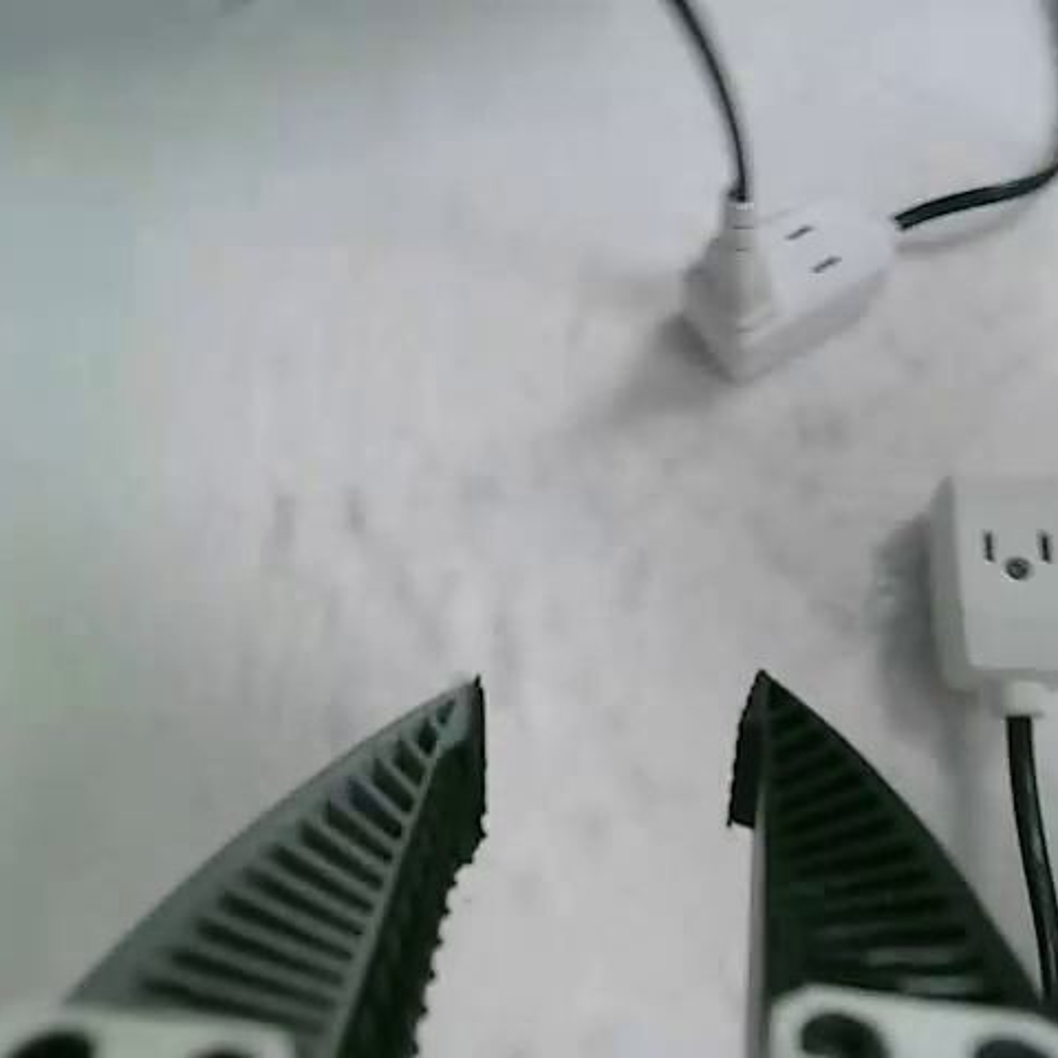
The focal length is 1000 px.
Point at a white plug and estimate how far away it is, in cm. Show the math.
Pixel: (779, 281)
Endpoints: (782, 361), (792, 209)
Size in pixels = sqrt((792 - 782)^2 + (361 - 209)^2) = 152 px
Physical size ≈ 3.5 cm
Distance = focal length * physical size / size in pixels = 1000 * 3.5 / 152 = 23.0 cm
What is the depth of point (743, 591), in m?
0.225
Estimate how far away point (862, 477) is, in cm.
22.8
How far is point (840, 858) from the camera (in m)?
0.095
